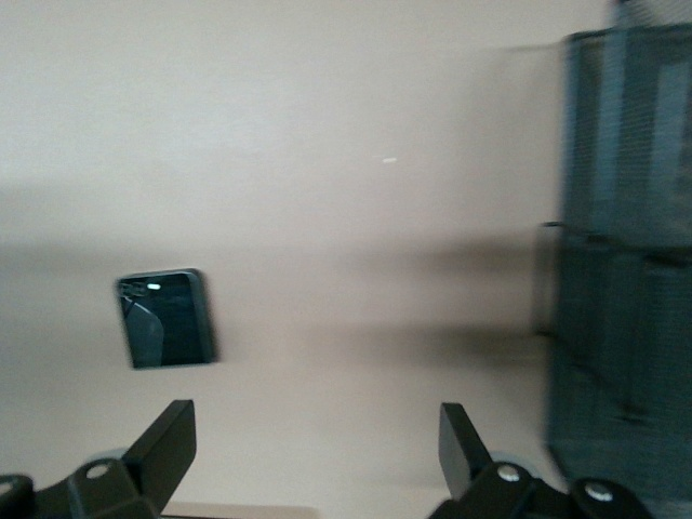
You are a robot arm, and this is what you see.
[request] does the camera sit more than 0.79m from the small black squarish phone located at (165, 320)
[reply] No.
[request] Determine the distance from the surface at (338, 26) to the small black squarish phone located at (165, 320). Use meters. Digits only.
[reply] 0.274
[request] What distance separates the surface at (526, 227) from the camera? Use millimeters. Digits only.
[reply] 326
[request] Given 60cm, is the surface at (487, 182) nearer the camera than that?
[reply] Yes.
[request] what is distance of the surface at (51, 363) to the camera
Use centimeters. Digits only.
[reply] 38.5
